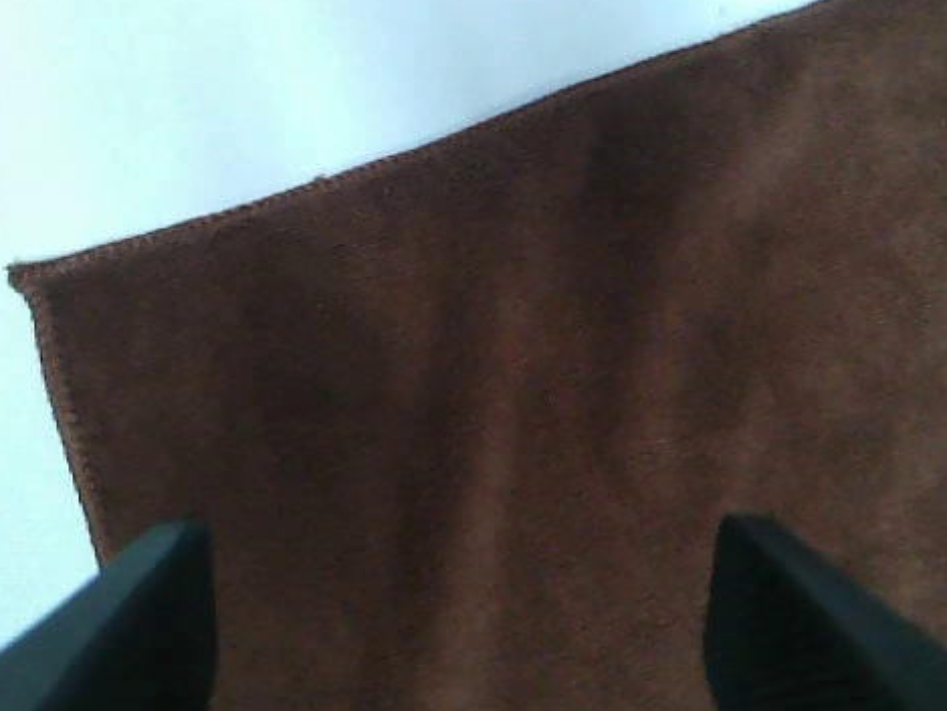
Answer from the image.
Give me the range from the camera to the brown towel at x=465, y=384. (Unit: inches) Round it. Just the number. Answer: 9
